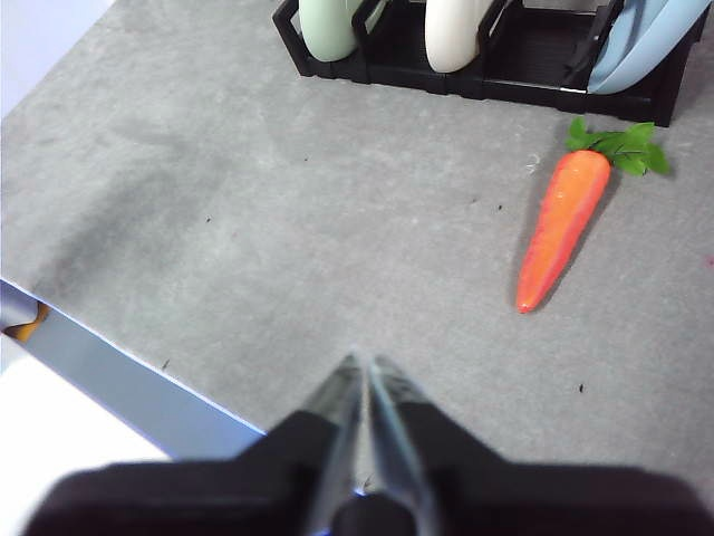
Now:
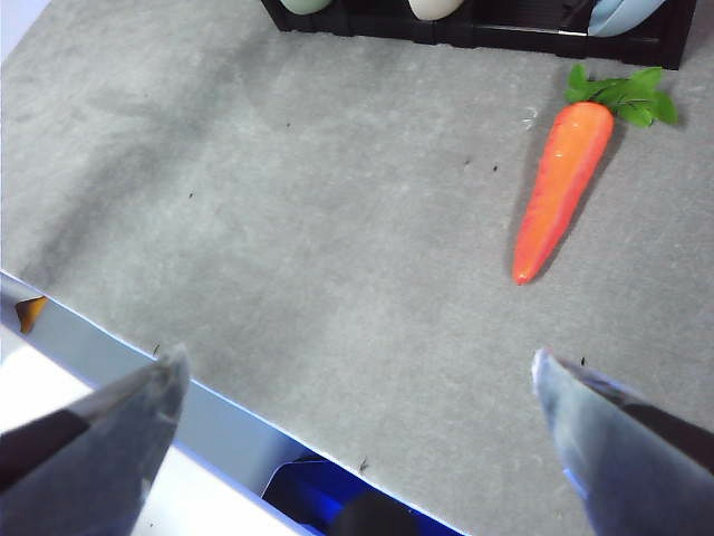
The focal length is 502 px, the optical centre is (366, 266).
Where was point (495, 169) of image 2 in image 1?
[500, 208]
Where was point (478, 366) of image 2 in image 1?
[481, 390]
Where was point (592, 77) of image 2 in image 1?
[591, 130]
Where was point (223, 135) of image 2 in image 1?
[243, 166]
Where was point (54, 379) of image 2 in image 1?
[59, 391]
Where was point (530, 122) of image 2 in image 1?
[533, 167]
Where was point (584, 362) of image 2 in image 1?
[582, 389]
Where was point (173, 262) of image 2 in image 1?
[187, 282]
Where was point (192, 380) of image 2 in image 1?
[200, 395]
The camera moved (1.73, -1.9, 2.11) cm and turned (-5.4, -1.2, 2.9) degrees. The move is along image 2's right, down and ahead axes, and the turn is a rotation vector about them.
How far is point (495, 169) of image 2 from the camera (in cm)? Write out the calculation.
Same point in image 1: (500, 208)
Lens distortion: small
With the camera's turn undone = (500, 208) rotated by (5.4, 1.2, -2.9) degrees = (509, 152)
Disparity in y = 152 − 169 = -17 px
Pixels from centre = 152 − 266 = -114 px
Depth = (focal length × move down − pixels from centre × move ahead) / disparity = (502 × (-1.9) − (-114) × 2.11) / (-17) = (-953.8 − (-240.54)) / (-17) = -713.26 / (-17) = 42.0 cm
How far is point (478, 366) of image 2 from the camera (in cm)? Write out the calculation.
Same point in image 1: (481, 390)
Lens distortion: small
With the camera's turn undone = (481, 390) rotated by (5.4, 1.2, -2.9) degrees = (495, 335)
Disparity in y = 335 − 366 = -31 px
Pixels from centre = 335 − 266 = 69 px
Depth = (focal length × move down − pixels from centre × move ahead) / disparity = (502 × (-1.9) − 69 × 2.11) / (-31) = (-953.8 − 145.59) / (-31) = -1099.39 / (-31) = 35.5 cm
